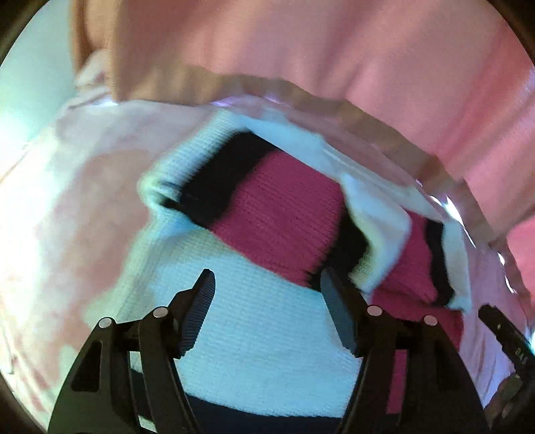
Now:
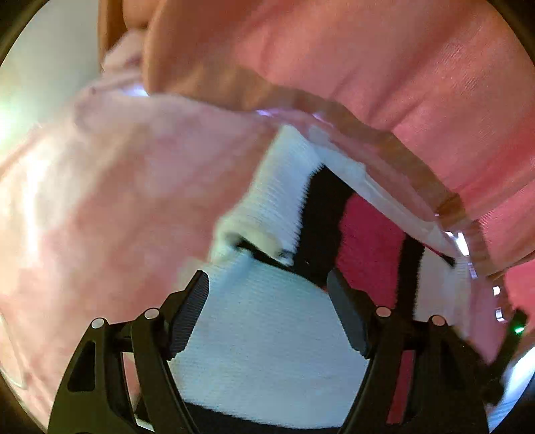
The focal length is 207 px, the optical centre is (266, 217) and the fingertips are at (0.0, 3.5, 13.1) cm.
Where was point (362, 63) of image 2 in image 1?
[294, 35]
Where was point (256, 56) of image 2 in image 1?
[199, 52]
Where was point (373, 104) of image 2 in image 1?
[318, 73]
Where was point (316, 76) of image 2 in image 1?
[255, 58]
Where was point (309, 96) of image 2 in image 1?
[254, 79]
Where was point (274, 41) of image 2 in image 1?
[213, 34]
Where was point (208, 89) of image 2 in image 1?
[165, 90]
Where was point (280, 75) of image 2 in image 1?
[223, 64]
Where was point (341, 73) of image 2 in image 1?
[278, 50]
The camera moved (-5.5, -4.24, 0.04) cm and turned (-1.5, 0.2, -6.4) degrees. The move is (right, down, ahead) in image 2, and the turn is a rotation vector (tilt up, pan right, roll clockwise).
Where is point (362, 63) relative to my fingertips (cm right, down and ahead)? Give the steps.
In image 1: (294, 35)
Lens distortion: too large to triangulate
Depth ≈ 17.9 cm
Right of the camera ≈ 11.7 cm
Down from the camera ≈ -18.9 cm
Offset = (right, down, depth) - fingertips = (11.7, -18.9, 17.9) - (0.0, 3.5, 13.1) = (11.7, -22.4, 4.8) cm
Between the fingers? no
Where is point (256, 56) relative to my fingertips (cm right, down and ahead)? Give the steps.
In image 1: (199, 52)
Lens distortion: too large to triangulate
Depth ≈ 21.0 cm
Right of the camera ≈ -1.3 cm
Down from the camera ≈ -21.1 cm
Offset = (right, down, depth) - fingertips = (-1.3, -21.1, 21.0) - (0.0, 3.5, 13.1) = (-1.3, -24.6, 7.9) cm
Between the fingers? no
